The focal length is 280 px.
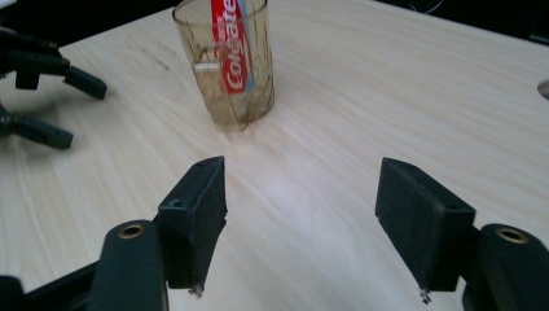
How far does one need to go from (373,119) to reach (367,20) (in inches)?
8.52

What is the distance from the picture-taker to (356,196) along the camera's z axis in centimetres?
21.6

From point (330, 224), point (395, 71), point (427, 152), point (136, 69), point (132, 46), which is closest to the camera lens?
point (330, 224)

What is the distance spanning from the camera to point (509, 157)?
0.226m

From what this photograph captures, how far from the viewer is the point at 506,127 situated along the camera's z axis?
0.809 ft

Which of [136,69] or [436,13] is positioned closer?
[136,69]

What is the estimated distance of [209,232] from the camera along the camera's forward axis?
0.269ft

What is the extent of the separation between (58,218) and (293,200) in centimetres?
18.9

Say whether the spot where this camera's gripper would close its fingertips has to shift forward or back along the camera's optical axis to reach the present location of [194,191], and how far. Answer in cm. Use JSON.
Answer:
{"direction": "back", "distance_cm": 3.6}

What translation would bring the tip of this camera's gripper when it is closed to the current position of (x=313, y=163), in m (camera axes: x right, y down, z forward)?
(0.025, 0.001, 0.128)

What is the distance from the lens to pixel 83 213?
0.226m

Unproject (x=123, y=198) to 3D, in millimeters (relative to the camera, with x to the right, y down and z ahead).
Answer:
(-125, 36, 232)

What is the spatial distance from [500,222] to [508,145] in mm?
79

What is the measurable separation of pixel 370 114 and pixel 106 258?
259mm

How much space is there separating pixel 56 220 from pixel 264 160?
0.175 metres

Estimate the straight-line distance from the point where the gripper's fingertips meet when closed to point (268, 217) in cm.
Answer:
10.7

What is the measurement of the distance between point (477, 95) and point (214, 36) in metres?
0.257

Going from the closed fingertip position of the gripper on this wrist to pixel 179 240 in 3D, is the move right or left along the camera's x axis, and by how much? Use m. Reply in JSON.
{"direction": "left", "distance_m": 0.032}

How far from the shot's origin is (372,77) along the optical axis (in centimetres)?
31.2

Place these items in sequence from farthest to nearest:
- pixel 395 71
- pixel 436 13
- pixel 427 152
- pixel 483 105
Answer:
1. pixel 436 13
2. pixel 395 71
3. pixel 483 105
4. pixel 427 152

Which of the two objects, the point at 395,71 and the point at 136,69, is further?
the point at 136,69

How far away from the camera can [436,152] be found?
0.775 ft

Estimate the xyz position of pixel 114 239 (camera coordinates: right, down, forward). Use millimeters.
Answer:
(-35, 19, 62)

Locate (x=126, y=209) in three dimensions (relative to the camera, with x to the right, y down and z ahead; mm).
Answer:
(-119, 43, 225)

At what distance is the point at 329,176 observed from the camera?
9.05 inches

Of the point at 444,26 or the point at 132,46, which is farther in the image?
the point at 132,46

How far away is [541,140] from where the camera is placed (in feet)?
0.768
